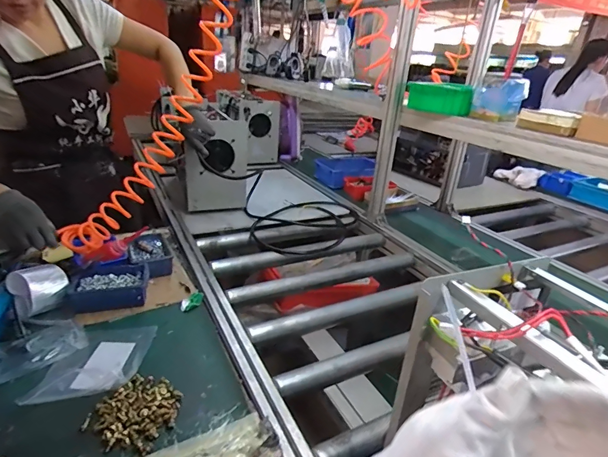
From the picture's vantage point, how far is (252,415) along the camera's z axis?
0.570 metres

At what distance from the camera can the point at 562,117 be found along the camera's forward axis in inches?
32.32

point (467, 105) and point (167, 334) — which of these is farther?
point (467, 105)

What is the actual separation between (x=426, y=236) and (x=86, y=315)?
1156 millimetres

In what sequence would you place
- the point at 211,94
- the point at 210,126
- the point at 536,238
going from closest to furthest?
1. the point at 210,126
2. the point at 536,238
3. the point at 211,94

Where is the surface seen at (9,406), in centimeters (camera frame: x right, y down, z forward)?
(-43.1, 26.1, 55.7)

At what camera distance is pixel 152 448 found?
20.39 inches

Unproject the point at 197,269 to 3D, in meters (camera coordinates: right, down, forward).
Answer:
(-0.276, 0.107, 0.989)

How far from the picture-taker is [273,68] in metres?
2.325

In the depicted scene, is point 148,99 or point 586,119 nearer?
point 586,119

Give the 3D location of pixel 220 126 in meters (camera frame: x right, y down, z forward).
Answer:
(-0.267, -0.324, 1.209)

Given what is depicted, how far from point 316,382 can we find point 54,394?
42.1 cm

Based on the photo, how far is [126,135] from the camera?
2219mm

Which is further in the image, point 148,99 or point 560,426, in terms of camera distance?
point 148,99

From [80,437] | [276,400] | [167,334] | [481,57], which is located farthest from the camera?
[481,57]

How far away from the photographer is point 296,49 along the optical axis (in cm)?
248.0

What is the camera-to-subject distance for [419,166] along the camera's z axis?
207.8 centimetres

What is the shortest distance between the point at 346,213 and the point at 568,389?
120.8 centimetres

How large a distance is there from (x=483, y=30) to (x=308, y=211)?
0.861 m

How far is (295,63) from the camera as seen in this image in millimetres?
2205

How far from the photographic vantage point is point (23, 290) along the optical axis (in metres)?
0.713

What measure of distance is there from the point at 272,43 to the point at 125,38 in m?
1.320

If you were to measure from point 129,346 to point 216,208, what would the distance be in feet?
2.371
